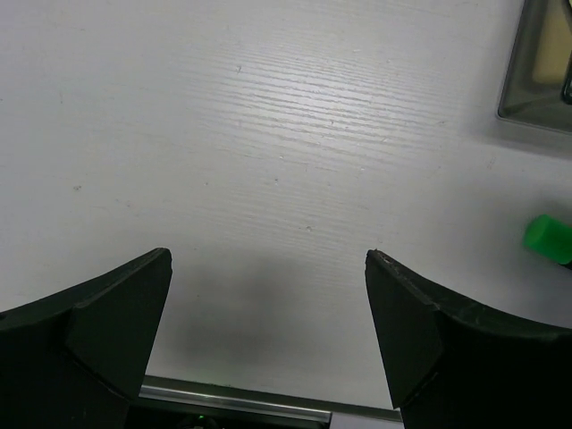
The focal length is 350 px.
The surface at [410, 195] and the surface at [61, 181] sit about 26 cm from each other.
Seen from the camera, the surface at [69, 64] lies at a depth of 24 cm.
The surface at [507, 308] is at a depth of 27 cm.
